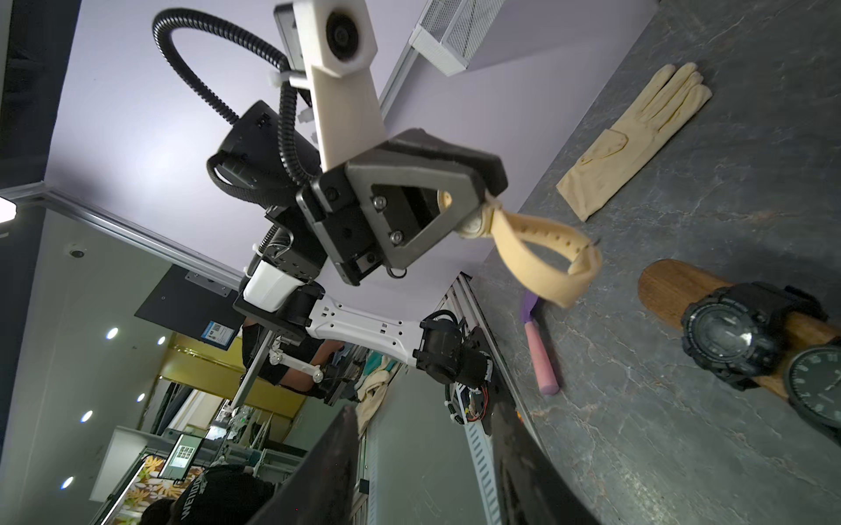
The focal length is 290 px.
From the fingertips, the distance to the watch at x=734, y=323 comes to 23.5 cm.
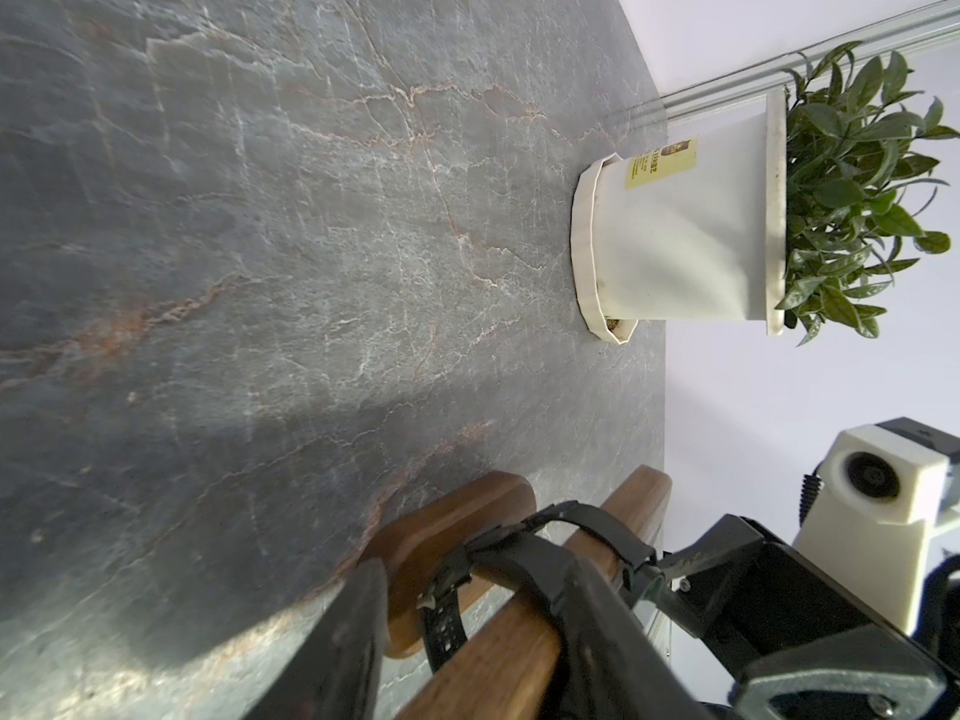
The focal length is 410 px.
From the fingertips, the distance to the white pot at x=680, y=211 comes to 28.8 cm.
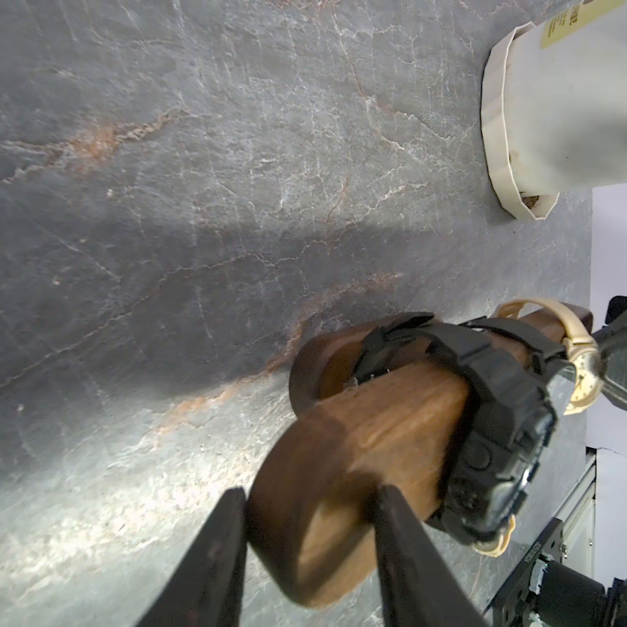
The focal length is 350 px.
From the fingertips, the distance to the beige watch at x=582, y=347 comes to 16.6 cm.
